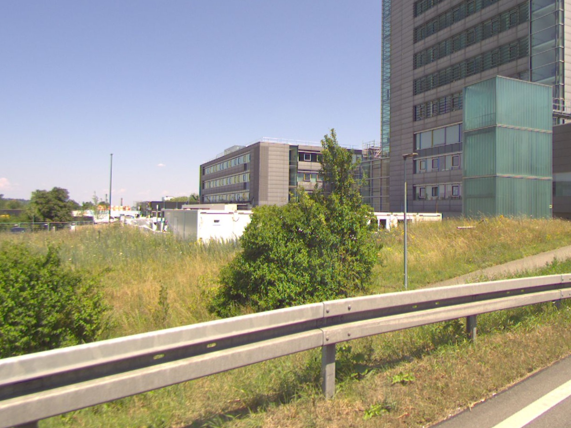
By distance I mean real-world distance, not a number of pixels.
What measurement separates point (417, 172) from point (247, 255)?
166 feet

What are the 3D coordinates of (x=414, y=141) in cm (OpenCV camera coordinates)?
(1778, -963, 6238)

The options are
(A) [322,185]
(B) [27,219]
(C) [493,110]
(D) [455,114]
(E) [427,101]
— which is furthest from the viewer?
(B) [27,219]

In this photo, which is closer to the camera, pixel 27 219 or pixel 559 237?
pixel 559 237

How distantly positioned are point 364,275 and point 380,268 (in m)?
3.50

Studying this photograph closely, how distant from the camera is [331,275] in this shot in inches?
633

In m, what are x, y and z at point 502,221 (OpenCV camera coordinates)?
(13.73, 0.47, 28.58)

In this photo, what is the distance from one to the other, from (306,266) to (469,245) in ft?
46.8

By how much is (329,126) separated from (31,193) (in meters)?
74.7

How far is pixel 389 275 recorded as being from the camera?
1971 cm

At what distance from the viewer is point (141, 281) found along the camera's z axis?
19.1 m

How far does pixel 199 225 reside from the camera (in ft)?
118

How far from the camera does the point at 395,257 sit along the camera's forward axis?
2268 centimetres

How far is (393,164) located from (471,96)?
107 ft

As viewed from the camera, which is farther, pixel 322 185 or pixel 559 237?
pixel 559 237

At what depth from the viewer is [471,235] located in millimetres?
27921

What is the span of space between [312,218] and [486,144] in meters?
21.9

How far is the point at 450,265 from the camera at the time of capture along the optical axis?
848 inches

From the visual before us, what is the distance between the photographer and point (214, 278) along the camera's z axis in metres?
19.2

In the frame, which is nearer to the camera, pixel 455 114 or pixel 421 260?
pixel 421 260

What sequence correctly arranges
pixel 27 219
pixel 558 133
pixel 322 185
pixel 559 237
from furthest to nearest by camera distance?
pixel 27 219 > pixel 558 133 > pixel 559 237 > pixel 322 185

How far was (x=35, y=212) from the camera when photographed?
251 ft

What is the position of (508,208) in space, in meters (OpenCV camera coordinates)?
(16.14, -0.33, 32.64)
